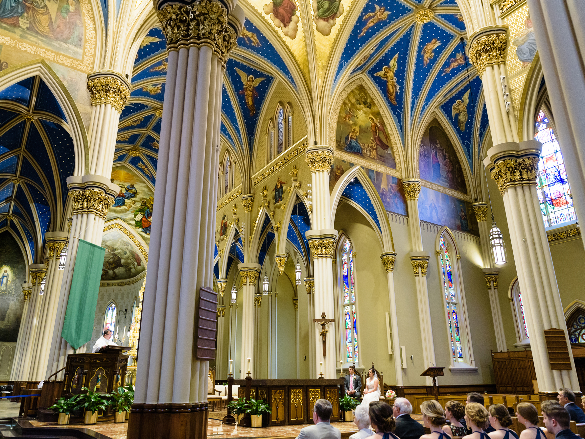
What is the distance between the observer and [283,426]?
30.4ft

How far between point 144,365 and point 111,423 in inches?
161

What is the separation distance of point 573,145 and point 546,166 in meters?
16.4

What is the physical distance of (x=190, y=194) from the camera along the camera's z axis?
5606 millimetres

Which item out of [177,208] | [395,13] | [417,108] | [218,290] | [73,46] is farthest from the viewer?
[218,290]

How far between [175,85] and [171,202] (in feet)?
5.49

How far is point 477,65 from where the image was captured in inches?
408

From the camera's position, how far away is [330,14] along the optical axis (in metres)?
14.7

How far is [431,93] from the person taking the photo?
59.3 feet

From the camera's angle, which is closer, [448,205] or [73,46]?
[73,46]

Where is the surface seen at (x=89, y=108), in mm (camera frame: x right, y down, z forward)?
(-4766, -2596, 10817)

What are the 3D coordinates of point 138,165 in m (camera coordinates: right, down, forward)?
(-7.89, -2.78, 23.69)

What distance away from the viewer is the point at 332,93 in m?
15.8

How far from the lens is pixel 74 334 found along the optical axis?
8.99 metres

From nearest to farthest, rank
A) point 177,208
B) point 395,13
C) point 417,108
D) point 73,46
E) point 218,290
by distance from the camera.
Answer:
point 177,208 → point 73,46 → point 395,13 → point 417,108 → point 218,290

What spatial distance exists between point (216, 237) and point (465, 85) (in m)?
12.7

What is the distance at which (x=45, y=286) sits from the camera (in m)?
14.0

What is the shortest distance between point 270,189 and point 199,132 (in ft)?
38.9

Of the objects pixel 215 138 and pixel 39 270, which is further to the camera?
pixel 39 270

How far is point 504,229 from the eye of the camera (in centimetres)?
1961

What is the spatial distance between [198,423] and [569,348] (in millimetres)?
6638

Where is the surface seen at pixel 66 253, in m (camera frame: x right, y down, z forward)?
(-6.22, 0.92, 12.67)

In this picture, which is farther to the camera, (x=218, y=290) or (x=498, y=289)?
(x=218, y=290)
